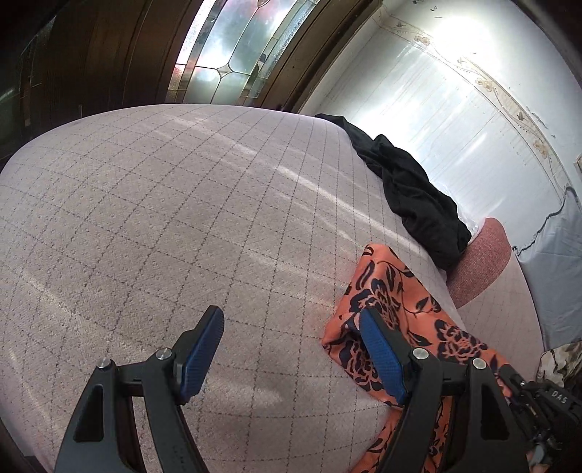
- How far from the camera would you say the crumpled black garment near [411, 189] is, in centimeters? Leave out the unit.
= 41.0
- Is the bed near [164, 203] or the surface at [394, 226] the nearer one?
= bed near [164, 203]
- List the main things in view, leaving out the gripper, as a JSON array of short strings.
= ["pale checked cover", "orange and black patterned cloth", "crumpled black cloth", "reddish-pink rounded object", "patterned glass panel", "pale wall", "dark cable"]
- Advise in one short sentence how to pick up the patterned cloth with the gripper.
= Pinch a raised fold of the cloth and lift it slowly, taking care not to grab the cover underneath.
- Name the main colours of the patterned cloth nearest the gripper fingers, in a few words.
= Orange and black
